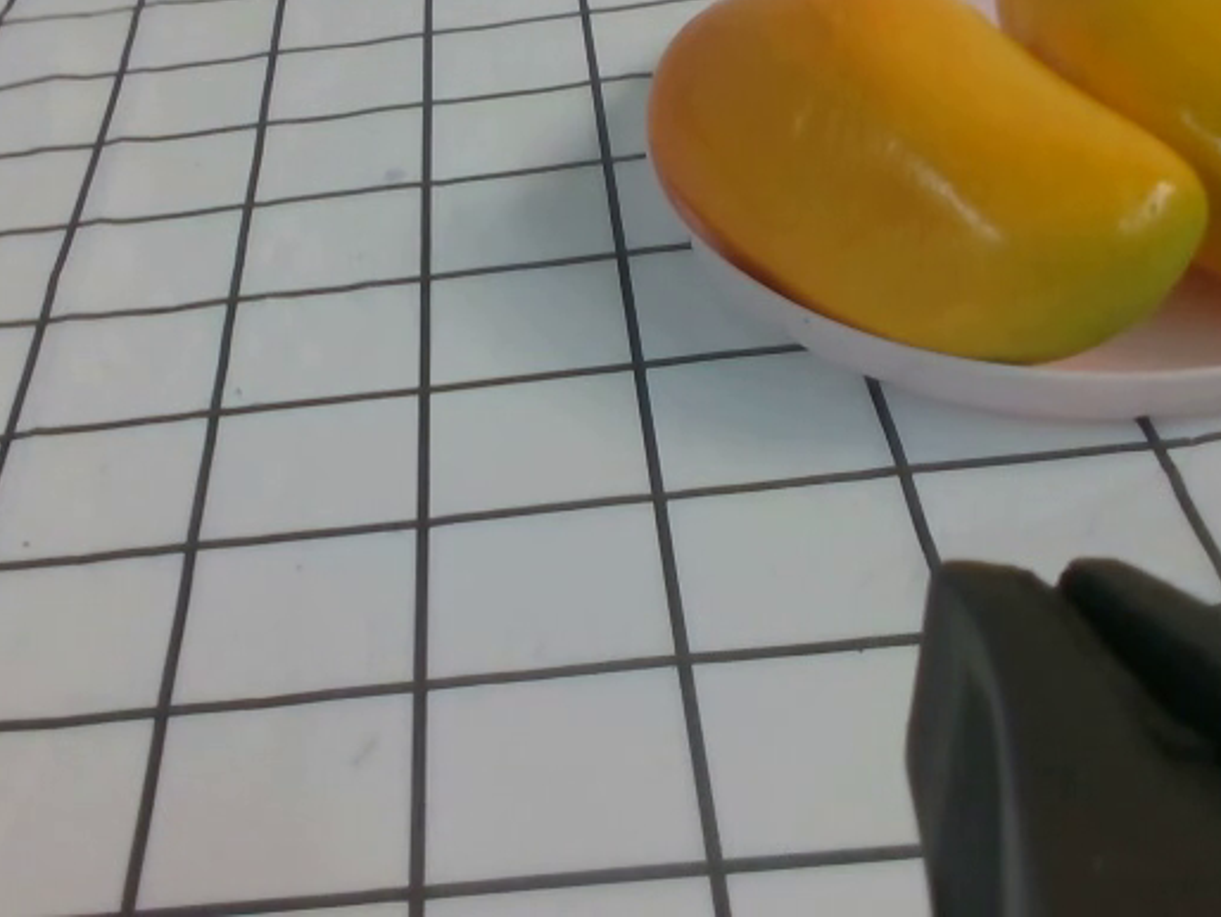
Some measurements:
Prompt: Which way should the camera pan to push the fruit seen at column 853, row 134 out of the frame as quickly as possible: right or left?
Response: left

Prompt: Is the pink plate seen at column 1181, row 364 closer to the image's left edge than to its right edge?
Response: no

